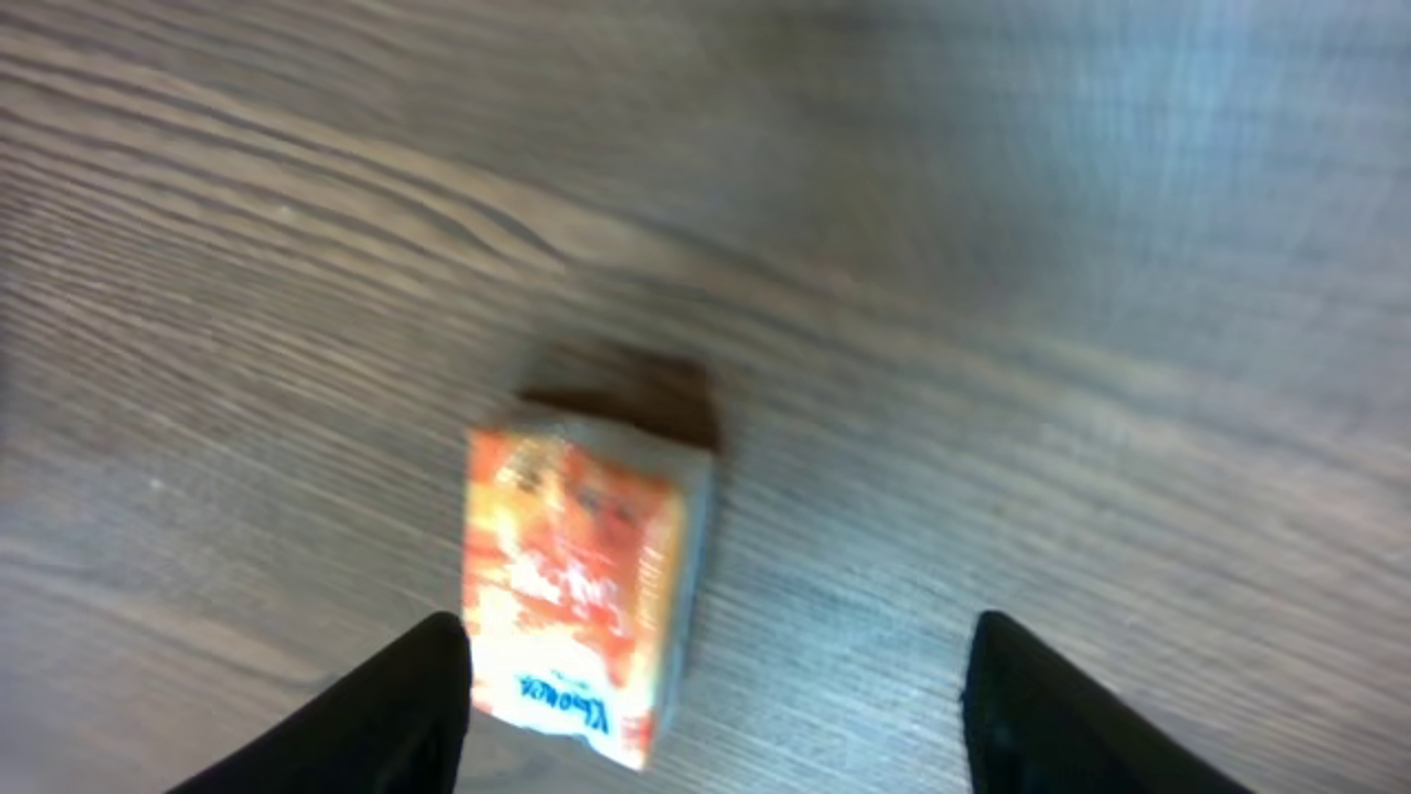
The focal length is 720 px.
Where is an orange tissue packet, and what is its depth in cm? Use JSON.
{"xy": [585, 488], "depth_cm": 14.7}
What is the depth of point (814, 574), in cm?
16.9
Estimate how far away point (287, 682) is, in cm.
22.8
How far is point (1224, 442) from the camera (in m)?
0.14
